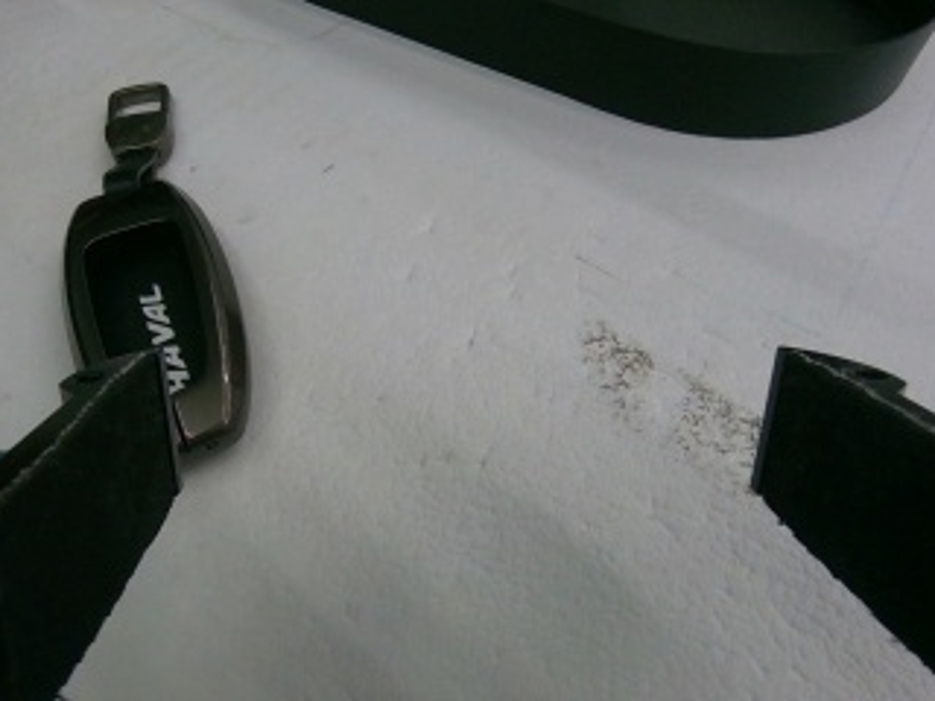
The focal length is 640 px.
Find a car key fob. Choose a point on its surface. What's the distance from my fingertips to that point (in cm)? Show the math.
Where the fingertips would meet: at (447, 386), depth ≈ 11.2 cm
Car key fob: at (150, 284), depth ≈ 16.6 cm
Ahead = object depth - fingertip depth = 16.6 - 11.2 = 5.4 cm
Right of the fingertips ≈ -7.3 cm
Down from the fingertips ≈ -2.4 cm
Straight-line distance = sqrt(ahead^2 + right^2 + down^2) = sqrt(5.4^2 + (-7.3)^2 + (-2.4)^2) = 9.4 cm
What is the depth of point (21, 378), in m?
0.161
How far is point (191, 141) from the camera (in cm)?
21.4
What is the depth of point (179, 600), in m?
0.128
